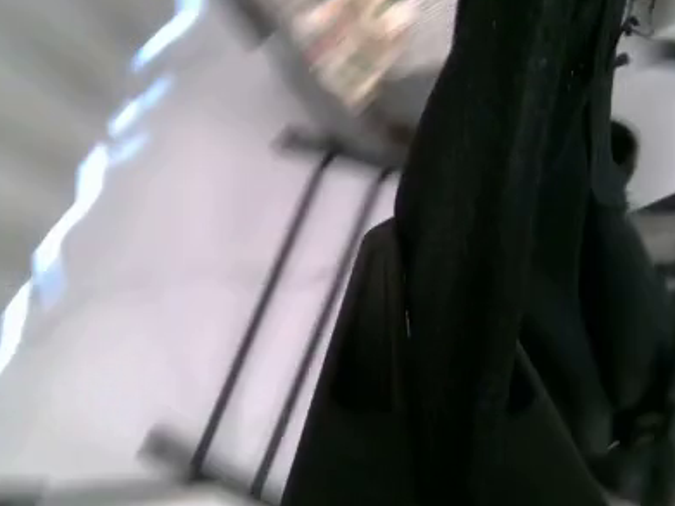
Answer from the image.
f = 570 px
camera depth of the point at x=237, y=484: 1.08 m
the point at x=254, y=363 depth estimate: 1.16 m
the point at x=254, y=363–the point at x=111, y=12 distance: 0.90 m
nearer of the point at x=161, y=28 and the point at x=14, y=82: the point at x=14, y=82
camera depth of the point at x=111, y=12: 1.35 m
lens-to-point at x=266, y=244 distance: 1.25 m
